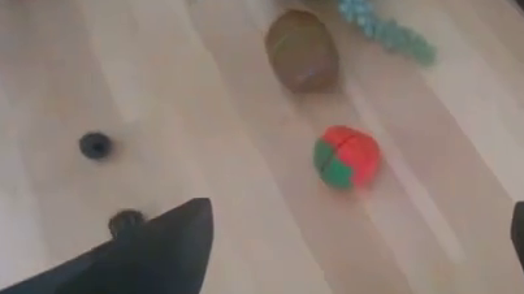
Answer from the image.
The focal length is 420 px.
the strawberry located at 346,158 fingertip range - 177 mm.
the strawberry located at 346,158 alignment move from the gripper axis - Right by 5 mm; down by 44 mm.
